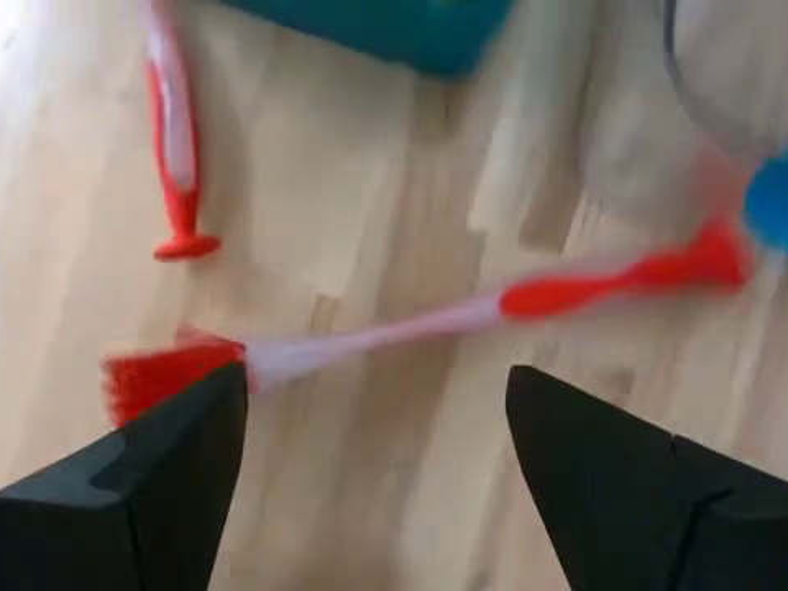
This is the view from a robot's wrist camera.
What's the left-right separation from the fingertips to the red-pink dish brush seen at (468, 312)?
a. left: 4.7 centimetres
b. right: 4.7 centimetres
=> b
What is the depth gap between the gripper fingertips and the red-pink dish brush seen at (468, 312), along the approach direction only?
a. 12.5 centimetres
b. 3.1 centimetres
c. 24.8 centimetres
d. 6.3 centimetres
=> a
